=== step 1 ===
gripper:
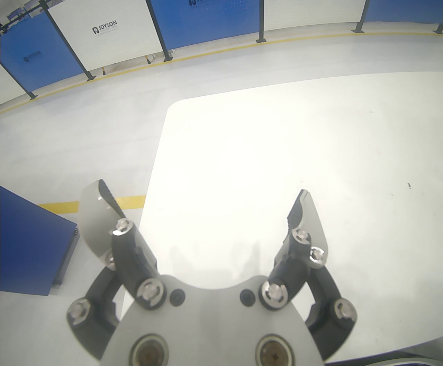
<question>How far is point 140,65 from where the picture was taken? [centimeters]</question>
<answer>About 278.8 cm.</answer>
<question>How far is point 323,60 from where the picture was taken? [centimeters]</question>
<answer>About 184.4 cm.</answer>
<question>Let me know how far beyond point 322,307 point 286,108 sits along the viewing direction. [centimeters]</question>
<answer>About 35.5 cm.</answer>
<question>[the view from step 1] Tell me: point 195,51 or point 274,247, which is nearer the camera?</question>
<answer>Point 274,247.</answer>
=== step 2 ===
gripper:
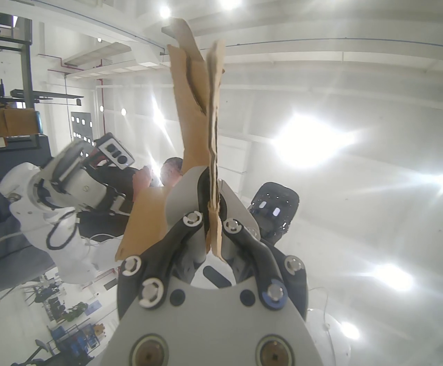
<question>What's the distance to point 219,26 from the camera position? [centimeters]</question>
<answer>About 404.0 cm.</answer>
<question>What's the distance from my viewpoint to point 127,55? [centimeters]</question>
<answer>About 477.7 cm.</answer>
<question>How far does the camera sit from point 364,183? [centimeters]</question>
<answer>About 318.7 cm.</answer>
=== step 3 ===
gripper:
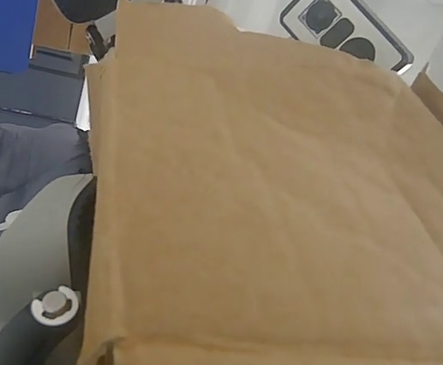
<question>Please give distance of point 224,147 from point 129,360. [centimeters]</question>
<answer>About 5.1 cm.</answer>
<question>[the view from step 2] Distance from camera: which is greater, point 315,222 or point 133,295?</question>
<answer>Point 315,222.</answer>
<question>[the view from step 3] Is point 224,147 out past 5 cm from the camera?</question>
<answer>Yes.</answer>
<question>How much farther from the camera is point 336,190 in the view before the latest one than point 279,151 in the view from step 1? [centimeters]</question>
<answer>310.5 cm.</answer>
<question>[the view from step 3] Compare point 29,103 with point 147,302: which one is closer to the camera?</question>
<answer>Point 147,302.</answer>
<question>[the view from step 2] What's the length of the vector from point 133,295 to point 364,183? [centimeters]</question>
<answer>About 434.6 cm.</answer>
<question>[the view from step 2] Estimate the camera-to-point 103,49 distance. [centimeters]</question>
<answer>About 463.8 cm.</answer>
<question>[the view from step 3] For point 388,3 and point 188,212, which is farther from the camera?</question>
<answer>Point 388,3.</answer>
